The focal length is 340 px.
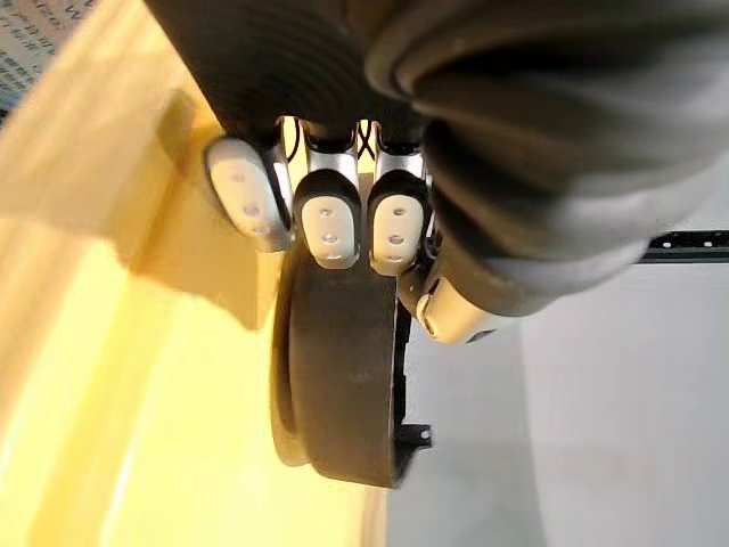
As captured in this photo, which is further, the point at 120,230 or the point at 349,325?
the point at 349,325

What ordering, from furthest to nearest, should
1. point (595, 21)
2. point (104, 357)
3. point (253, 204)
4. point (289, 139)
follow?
point (289, 139) → point (253, 204) → point (104, 357) → point (595, 21)

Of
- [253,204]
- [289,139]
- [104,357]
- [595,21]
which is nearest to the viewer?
[595,21]

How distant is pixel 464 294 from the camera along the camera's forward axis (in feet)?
0.26

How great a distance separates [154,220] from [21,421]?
41 millimetres

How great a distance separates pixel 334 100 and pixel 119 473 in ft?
0.28

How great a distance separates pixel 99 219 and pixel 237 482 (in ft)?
0.28

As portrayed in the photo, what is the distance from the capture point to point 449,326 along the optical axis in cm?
9.5

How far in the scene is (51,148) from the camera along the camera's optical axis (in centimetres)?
6.4

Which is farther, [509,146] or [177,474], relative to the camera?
[177,474]

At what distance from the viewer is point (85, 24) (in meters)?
0.08

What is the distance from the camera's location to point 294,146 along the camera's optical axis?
0.417 ft

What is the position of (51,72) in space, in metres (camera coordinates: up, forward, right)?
(0.045, 0.071, -0.069)

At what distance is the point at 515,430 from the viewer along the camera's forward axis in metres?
0.70

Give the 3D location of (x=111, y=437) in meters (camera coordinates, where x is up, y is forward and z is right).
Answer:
(-0.028, 0.063, -0.049)

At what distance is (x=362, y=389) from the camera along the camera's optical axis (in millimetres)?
126

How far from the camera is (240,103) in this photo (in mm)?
69

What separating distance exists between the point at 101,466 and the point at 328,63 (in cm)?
8.3

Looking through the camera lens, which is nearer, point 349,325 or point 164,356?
point 164,356

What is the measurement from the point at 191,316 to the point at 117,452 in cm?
3.1

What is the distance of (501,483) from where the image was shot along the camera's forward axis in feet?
2.18

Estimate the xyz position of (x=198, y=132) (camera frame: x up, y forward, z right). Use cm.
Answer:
(3.7, 8.4, -4.4)

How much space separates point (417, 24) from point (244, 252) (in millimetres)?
81
